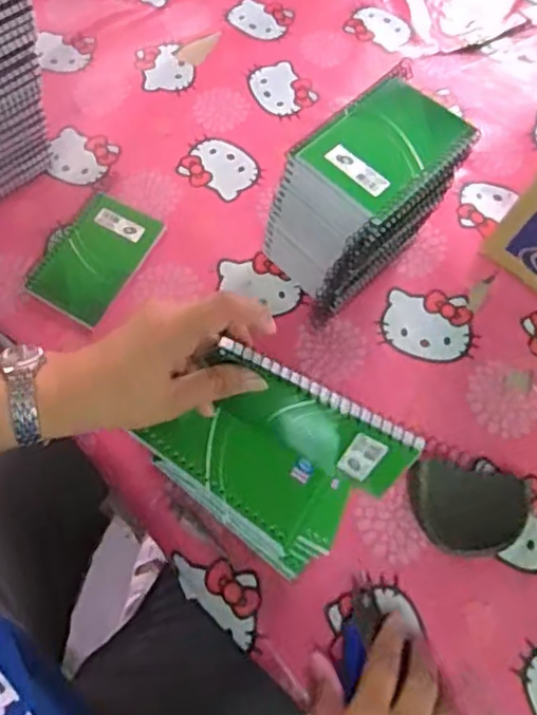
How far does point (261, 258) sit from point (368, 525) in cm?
24.9

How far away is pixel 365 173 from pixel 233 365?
18.9 centimetres

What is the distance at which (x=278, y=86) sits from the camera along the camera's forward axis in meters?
0.740

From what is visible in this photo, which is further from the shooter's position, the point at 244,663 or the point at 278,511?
the point at 244,663

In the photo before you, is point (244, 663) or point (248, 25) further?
point (248, 25)

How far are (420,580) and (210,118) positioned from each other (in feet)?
1.584

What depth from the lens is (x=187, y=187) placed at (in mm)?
675

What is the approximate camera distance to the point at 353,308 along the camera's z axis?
0.643 metres

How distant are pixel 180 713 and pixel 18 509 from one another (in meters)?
0.232

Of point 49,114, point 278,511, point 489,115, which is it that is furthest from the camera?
point 489,115

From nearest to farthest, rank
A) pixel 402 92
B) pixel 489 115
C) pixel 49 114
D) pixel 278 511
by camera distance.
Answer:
pixel 278 511 < pixel 402 92 < pixel 49 114 < pixel 489 115

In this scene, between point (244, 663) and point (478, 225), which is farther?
point (478, 225)

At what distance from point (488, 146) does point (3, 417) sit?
601 mm

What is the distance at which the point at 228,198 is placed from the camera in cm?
67.5

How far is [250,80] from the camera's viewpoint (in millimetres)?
737

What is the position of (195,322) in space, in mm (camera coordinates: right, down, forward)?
(-45, -23, 402)

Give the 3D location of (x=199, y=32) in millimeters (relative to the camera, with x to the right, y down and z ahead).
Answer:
(-82, -401, 752)

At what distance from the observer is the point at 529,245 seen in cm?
64.0

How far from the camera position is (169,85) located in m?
0.718

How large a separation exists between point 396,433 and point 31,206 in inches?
16.79

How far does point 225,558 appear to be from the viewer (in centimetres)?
54.9

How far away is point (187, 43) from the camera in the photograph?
29.20 inches

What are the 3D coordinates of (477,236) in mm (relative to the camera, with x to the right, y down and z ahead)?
(208, -128, 696)
